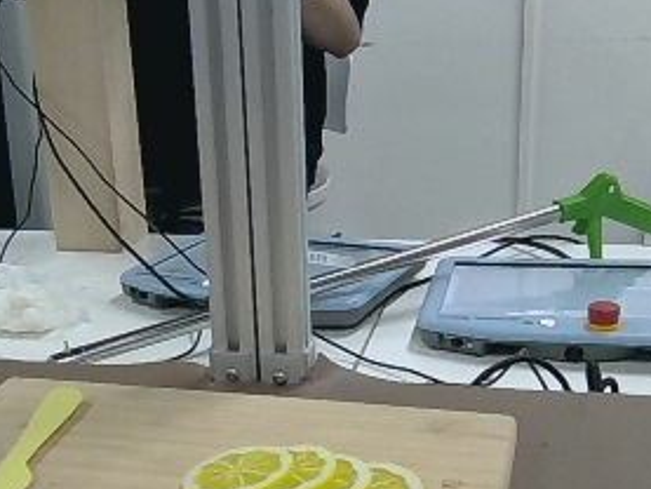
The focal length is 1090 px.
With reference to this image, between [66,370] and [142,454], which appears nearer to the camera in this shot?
[142,454]

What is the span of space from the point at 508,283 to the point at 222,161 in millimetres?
541

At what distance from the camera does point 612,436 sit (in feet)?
2.11

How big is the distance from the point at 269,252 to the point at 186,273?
52.6 cm

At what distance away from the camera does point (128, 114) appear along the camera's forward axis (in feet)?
4.66

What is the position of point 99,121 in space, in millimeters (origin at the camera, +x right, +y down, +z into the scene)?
(-281, -152, 1361)

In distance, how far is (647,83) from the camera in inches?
97.93

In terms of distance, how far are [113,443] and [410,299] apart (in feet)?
1.98

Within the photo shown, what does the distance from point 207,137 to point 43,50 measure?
2.471 ft

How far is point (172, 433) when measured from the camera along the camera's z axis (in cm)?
61.8

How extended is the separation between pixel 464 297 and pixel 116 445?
0.57 metres

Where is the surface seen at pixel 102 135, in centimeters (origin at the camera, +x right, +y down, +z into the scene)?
(-27.9, -13.6, 136.5)

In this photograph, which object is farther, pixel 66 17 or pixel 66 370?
pixel 66 17

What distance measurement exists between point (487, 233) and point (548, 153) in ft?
4.73

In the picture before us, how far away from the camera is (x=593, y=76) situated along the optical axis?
8.212 ft

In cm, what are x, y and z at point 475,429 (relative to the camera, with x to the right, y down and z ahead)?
(8.6, 10.5, 61.7)

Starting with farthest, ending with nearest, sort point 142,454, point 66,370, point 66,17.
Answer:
point 66,17, point 66,370, point 142,454

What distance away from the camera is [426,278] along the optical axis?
1223 mm

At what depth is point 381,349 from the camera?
1.05m

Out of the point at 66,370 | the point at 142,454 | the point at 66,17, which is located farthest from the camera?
the point at 66,17

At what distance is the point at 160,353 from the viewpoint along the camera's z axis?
1.05 m

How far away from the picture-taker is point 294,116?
66.3 centimetres
